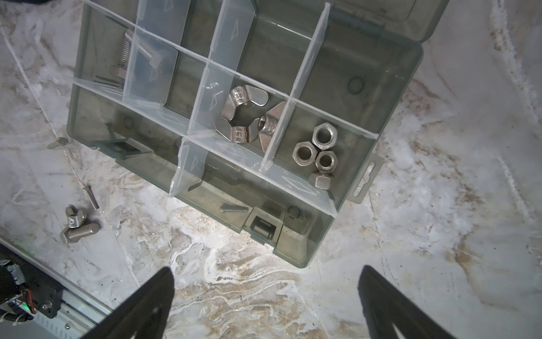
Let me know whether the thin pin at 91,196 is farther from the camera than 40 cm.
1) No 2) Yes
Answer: 1
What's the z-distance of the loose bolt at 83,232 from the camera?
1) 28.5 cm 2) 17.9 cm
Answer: 1
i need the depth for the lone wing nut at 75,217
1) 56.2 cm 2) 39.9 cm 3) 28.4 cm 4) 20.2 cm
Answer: 3
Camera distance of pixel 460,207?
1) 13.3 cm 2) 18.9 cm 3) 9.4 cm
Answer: 2
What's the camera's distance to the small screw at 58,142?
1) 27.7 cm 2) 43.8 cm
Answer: 1
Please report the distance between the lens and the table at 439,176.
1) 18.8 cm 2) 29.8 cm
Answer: 1
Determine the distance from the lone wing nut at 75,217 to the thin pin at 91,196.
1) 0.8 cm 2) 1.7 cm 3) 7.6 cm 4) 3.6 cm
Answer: 4
